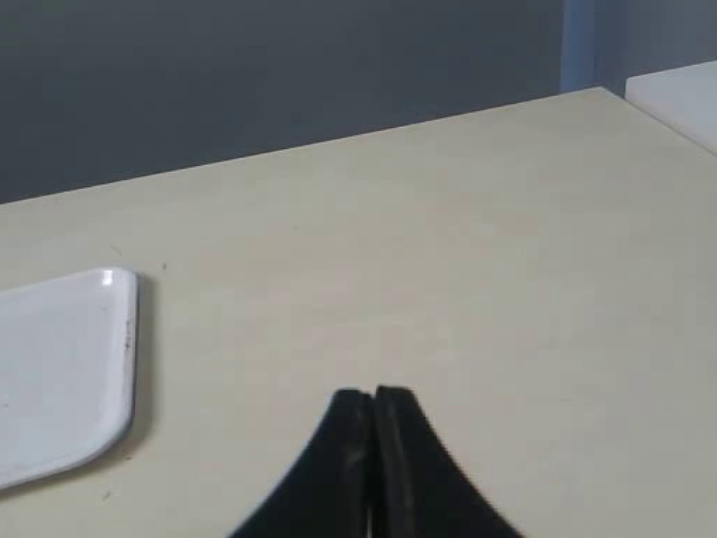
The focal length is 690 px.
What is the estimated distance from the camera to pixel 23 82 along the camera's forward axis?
670 mm

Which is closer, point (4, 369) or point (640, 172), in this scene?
point (4, 369)

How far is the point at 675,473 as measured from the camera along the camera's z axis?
316 millimetres

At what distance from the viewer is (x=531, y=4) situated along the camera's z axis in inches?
27.83

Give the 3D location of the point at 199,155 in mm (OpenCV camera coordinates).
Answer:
(-166, -118, 727)

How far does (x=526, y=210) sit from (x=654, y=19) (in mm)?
346

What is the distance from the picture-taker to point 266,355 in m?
0.423

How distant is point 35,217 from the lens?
61.9 cm

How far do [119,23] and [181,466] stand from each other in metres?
0.462

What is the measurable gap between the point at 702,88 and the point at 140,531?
61.0cm

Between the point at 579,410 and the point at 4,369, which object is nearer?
the point at 579,410

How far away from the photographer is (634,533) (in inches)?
11.64

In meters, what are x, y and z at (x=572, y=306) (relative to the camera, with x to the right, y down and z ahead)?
(0.131, 0.023, 0.423)

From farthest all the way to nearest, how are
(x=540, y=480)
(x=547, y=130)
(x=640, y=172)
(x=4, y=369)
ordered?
(x=547, y=130), (x=640, y=172), (x=4, y=369), (x=540, y=480)

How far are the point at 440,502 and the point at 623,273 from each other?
0.395 meters

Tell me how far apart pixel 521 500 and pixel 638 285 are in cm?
18.0

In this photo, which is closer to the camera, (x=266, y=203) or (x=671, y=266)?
(x=671, y=266)

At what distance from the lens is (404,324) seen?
43.1 cm

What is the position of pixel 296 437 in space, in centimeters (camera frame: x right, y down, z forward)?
(-3.2, 8.8, 36.6)

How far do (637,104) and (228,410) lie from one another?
0.507 m

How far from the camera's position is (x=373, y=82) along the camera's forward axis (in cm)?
72.1

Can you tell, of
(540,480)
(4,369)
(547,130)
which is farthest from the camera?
(547,130)

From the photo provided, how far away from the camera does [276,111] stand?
720 millimetres
